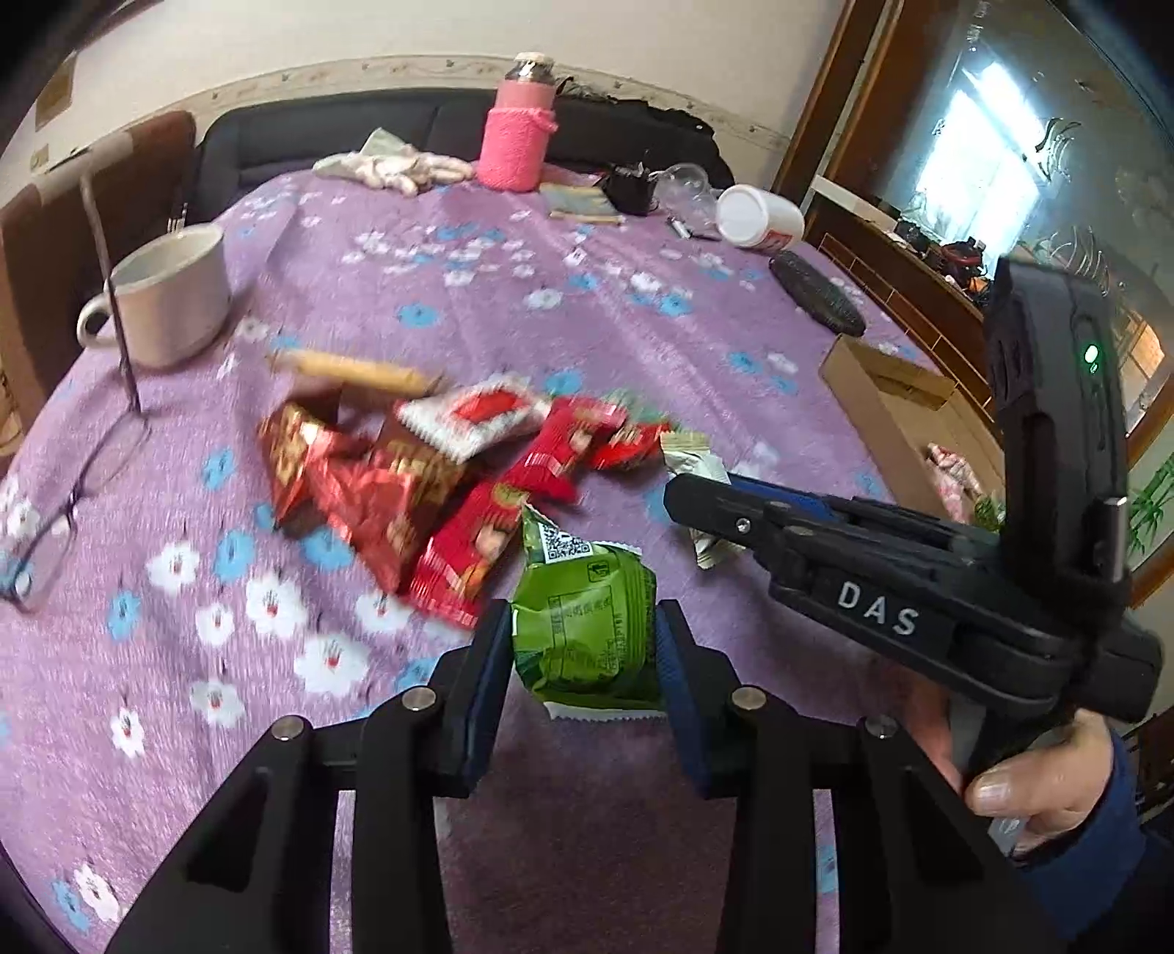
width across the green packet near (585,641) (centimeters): 3.6
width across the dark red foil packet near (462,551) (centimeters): 2.3
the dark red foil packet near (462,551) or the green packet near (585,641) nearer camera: green packet
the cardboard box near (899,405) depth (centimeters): 34.6
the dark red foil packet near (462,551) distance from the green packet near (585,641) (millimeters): 59
